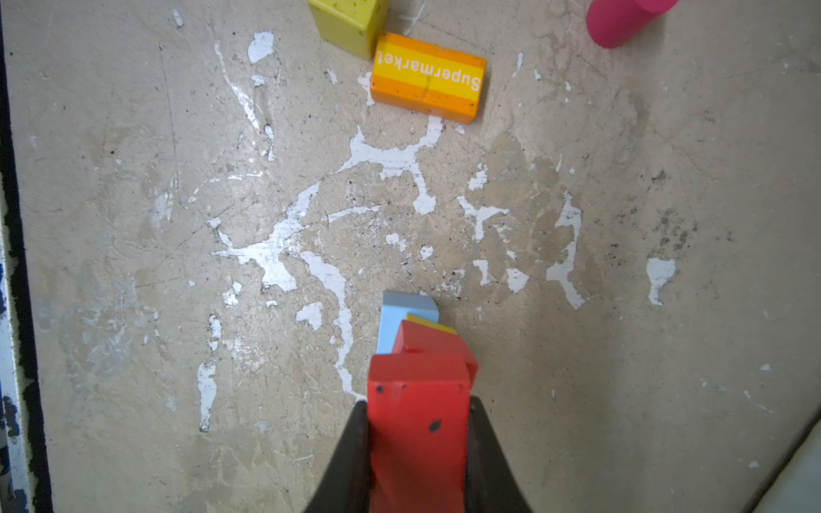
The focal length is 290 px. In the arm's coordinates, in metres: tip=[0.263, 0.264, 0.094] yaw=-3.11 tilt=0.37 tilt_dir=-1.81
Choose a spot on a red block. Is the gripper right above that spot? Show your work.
Red block: pixel (417, 443)
Where the gripper would land: (406, 419)
Offset right in the picture ≈ 0.003 m
Offset up in the picture ≈ -0.002 m
Picture right, in the arm's axes = (cos(yaw), sin(yaw)) = (cos(-3.11), sin(-3.11)) = (-1.000, -0.032)
Picture up, in the arm's axes = (-sin(yaw), cos(yaw)) = (0.032, -1.000)
Move = offset right × picture right + offset up × picture up = 0.003 × (-1.000, -0.032) + (-0.002) × (0.032, -1.000) = (-0.003, 0.002) m
New position = tip + move = (0.263, 0.264) + (-0.003, 0.002) = (0.260, 0.266) m
Distance to move = √((-0.003)² + 0.002²) = 0.004 m
Lined up (within 0.02 m)? 0.004 < 0.02, so yes
